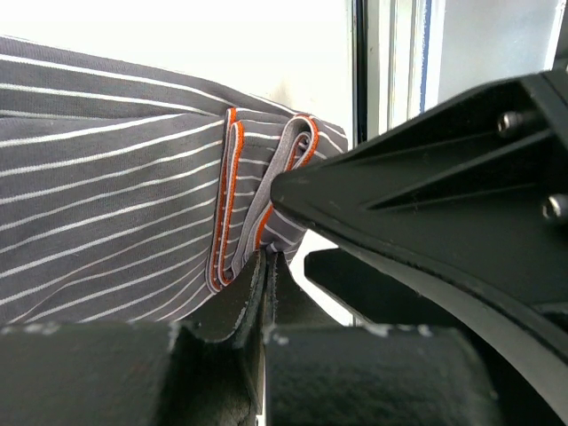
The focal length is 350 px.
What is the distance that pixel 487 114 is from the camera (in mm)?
93

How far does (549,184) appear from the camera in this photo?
78mm

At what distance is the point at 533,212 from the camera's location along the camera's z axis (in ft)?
0.256

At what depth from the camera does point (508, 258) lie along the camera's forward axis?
0.235ft

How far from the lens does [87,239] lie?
0.114m

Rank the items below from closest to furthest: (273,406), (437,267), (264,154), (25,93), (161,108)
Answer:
(273,406) → (437,267) → (25,93) → (161,108) → (264,154)

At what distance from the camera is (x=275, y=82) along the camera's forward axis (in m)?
0.165

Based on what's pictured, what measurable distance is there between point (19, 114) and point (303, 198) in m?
0.084

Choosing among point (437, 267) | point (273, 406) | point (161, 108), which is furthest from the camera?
point (161, 108)

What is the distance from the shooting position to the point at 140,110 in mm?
120

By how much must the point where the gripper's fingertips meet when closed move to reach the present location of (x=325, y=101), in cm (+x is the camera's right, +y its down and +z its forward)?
(2.9, -8.1, 4.5)

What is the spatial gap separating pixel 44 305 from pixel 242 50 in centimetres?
12.4

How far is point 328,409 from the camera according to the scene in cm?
2.9

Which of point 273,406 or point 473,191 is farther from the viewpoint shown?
point 473,191

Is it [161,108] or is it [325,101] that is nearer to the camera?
[161,108]

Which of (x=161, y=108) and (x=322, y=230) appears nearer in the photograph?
(x=322, y=230)

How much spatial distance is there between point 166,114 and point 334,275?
9.2 centimetres

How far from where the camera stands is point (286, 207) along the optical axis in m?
0.108

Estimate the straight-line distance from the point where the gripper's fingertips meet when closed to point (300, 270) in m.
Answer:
0.071

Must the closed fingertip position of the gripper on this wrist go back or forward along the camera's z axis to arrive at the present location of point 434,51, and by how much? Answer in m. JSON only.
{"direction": "forward", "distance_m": 0.125}

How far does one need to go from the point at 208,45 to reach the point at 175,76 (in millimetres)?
25

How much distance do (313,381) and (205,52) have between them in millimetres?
140

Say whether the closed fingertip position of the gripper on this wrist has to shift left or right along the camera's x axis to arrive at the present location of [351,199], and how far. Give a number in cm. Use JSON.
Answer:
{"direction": "right", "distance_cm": 2.5}

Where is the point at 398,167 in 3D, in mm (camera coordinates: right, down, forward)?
(34, -14, 101)

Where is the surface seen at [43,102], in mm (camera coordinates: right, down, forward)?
(-69, -33, 100)

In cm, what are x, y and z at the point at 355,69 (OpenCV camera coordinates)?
(4.5, -9.0, 21.2)

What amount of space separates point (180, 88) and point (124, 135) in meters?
0.028
